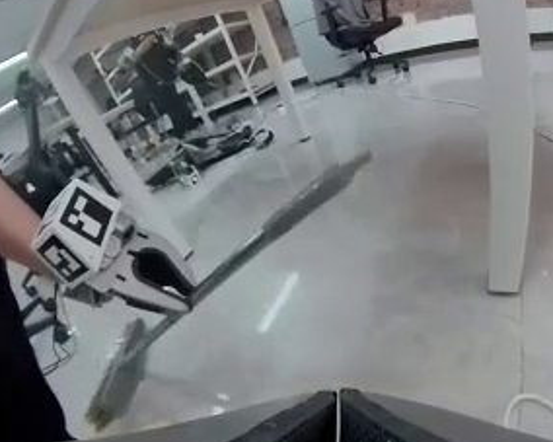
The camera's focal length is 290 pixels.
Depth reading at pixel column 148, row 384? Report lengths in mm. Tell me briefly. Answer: I'd say 562 mm.
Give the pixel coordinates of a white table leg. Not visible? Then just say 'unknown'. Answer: column 489, row 45
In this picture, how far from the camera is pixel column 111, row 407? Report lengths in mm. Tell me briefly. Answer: Roughly 548 mm.
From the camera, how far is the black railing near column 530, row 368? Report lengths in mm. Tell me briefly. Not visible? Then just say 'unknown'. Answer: unknown
